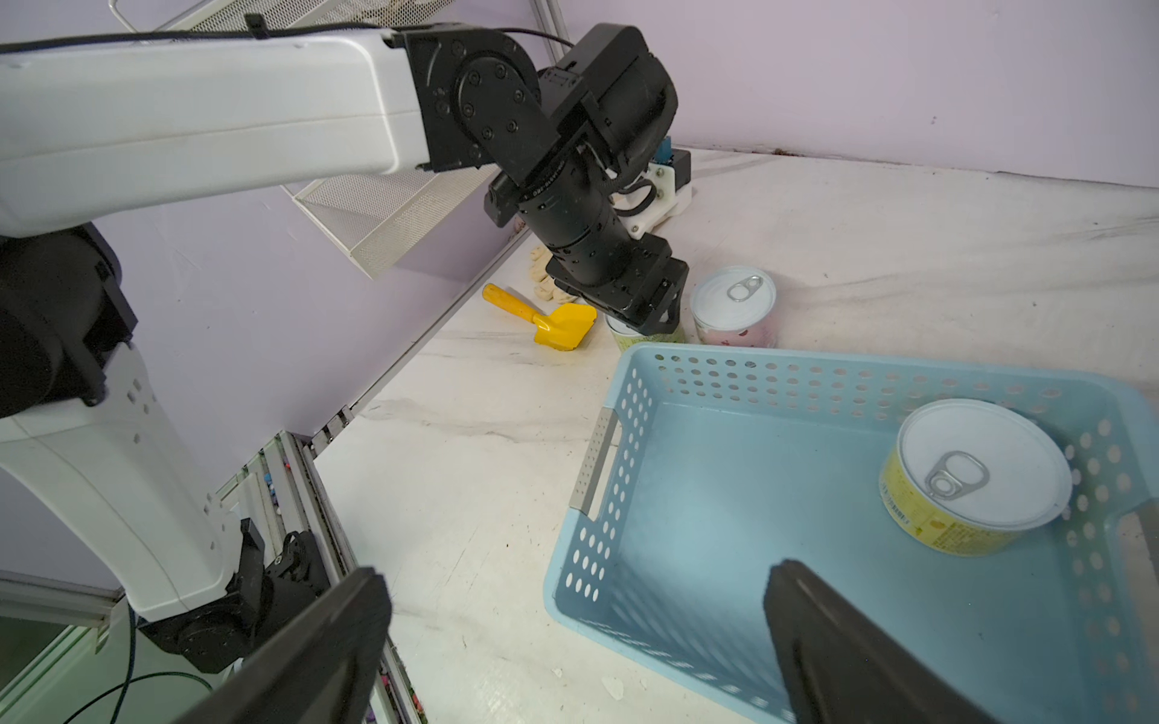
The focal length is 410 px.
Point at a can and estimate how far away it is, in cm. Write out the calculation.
Location: (975, 473)
Endpoints: (946, 552), (1008, 410)
Span in the image = √((1008 − 946)² + (552 − 410)²) = 155 px
Actual span ≈ 9.0 cm
Distance = focal length × actual span ÷ span in the image = 410 × 9.0 ÷ 155 = 23.8 cm
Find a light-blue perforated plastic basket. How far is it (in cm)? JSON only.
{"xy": [746, 458], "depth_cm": 34.9}
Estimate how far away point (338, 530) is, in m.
0.487
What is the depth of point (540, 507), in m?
0.402
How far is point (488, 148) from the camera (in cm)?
21.8
